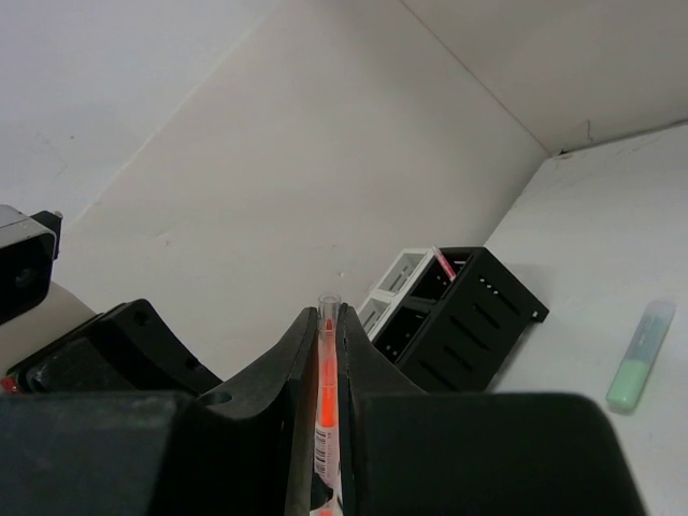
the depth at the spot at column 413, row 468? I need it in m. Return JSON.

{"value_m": 0.029}

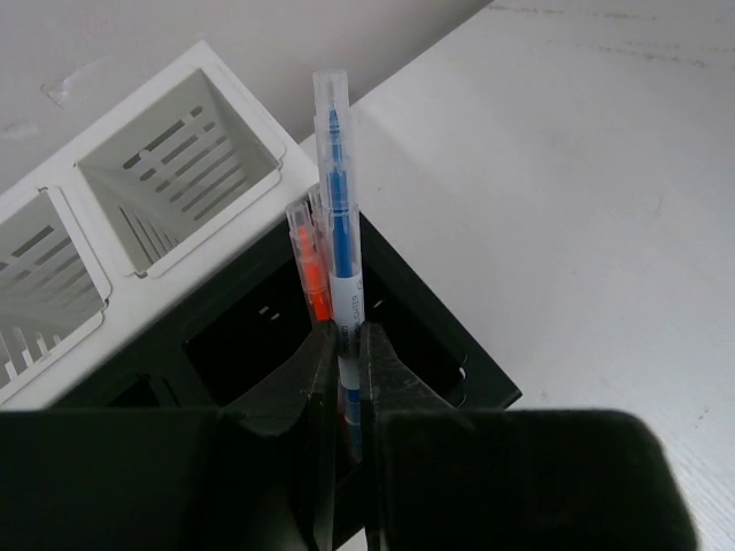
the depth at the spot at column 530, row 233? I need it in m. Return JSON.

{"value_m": 0.288}

